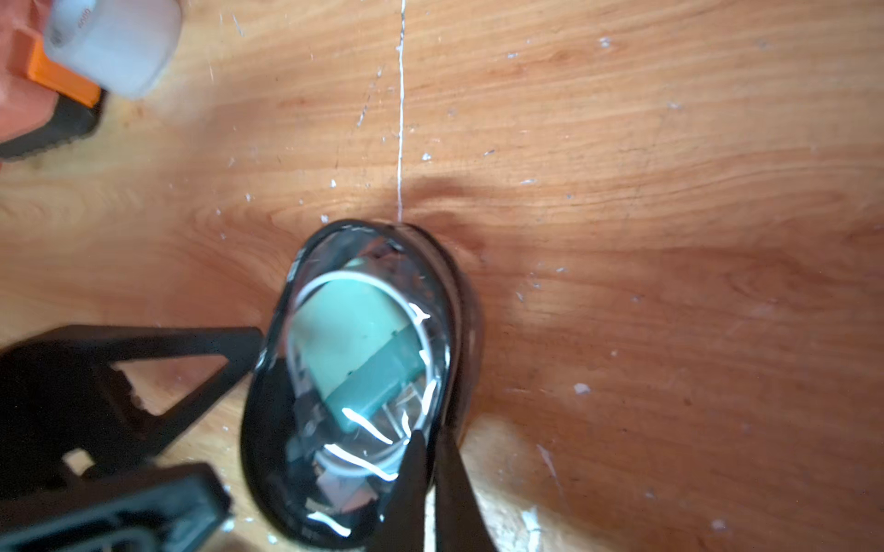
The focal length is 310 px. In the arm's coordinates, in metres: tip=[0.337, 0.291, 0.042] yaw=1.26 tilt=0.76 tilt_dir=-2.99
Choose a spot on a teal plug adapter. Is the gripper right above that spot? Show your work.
Teal plug adapter: pixel (349, 344)
Going straight down, the gripper lands at: (463, 422)
Offset right in the picture: about -0.037 m
Offset up in the picture: about 0.027 m
Picture right, in the arm's axes = (cos(yaw), sin(yaw)) = (cos(1.26), sin(1.26)) = (0.306, 0.952)
Picture up, in the arm's axes = (-sin(yaw), cos(yaw)) = (-0.952, 0.306)
Move = offset right * picture right + offset up * picture up = -0.037 * (0.306, 0.952) + 0.027 * (-0.952, 0.306) = (-0.037, -0.027) m
Goal = tip + move = (0.337, 0.291) + (-0.037, -0.027) = (0.300, 0.264) m
Distance to move = sqrt((-0.037)^2 + (-0.027)^2) = 0.046 m
Lined up (within 0.02 m)? 0.046 >= 0.02, so no
